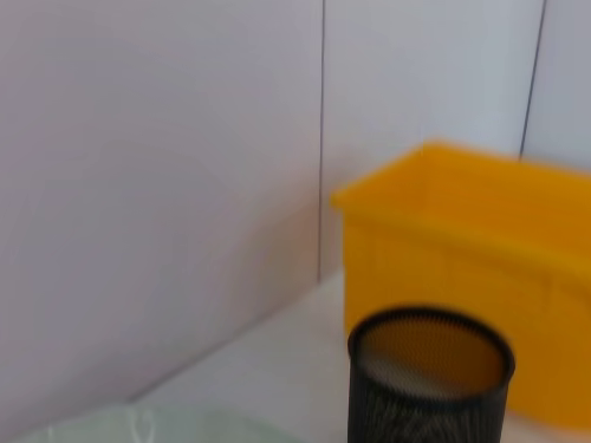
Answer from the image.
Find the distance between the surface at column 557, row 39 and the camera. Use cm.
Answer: Around 84.1 cm
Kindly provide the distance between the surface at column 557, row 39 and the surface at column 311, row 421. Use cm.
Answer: Around 56.0 cm
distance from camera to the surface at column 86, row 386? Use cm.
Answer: Around 46.1 cm
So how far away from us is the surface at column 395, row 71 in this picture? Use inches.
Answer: Around 25.3 in
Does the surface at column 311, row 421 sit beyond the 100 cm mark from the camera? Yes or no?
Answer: No
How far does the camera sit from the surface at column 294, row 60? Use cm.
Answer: Around 53.5 cm
